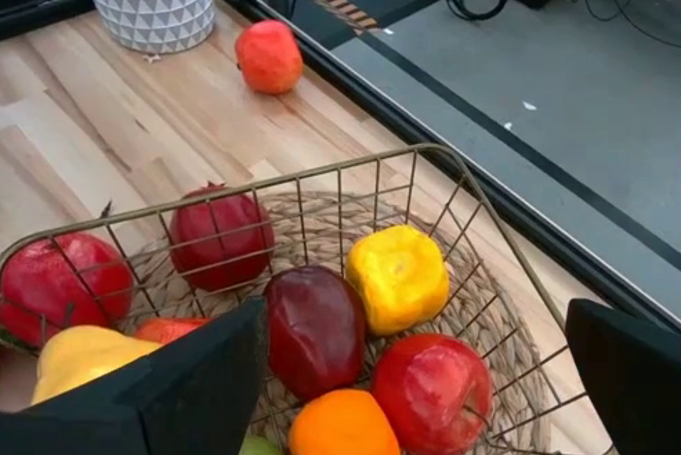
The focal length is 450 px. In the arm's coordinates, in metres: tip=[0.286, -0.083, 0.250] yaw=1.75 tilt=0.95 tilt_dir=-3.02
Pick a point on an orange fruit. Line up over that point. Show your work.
Orange fruit: at (341, 437)
Spot straight below the gripper: (374, 442)
Error right in the image ≈ -0.019 m
Error up in the image ≈ 0.002 m
Image right, in the arm's axes = (cos(yaw), sin(yaw)) = (cos(1.75), sin(1.75)) = (-0.178, 0.984)
Image up, in the arm's axes = (-sin(yaw), cos(yaw)) = (-0.984, -0.178)
Move = error right × image right + error up × image up = -0.019 × (-0.178, 0.984) + 0.002 × (-0.984, -0.178) = (0.001, -0.019) m
Target = tip + move = (0.286, -0.083) + (0.001, -0.019) = (0.287, -0.102) m
Length of the move = √(0.001² + (-0.019)²) = 0.019 m
Lined up already (within 0.02 m)? 0.019 < 0.02, so yes
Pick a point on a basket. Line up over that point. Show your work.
Basket: at (314, 194)
Spot straight below the gripper: (374, 442)
Error right in the image ≈ -0.059 m
Error up in the image ≈ 0.234 m
Image right, in the arm's axes = (cos(yaw), sin(yaw)) = (cos(1.75), sin(1.75)) = (-0.178, 0.984)
Image up, in the arm's axes = (-sin(yaw), cos(yaw)) = (-0.984, -0.178)
Move = error right × image right + error up × image up = -0.059 × (-0.178, 0.984) + 0.234 × (-0.984, -0.178) = (-0.220, -0.100) m
Target = tip + move = (0.286, -0.083) + (-0.220, -0.100) = (0.066, -0.183) m
Length of the move = √((-0.220)² + (-0.100)²) = 0.242 m
Lined up already (within 0.02 m)? 0.242 ≥ 0.02, so no
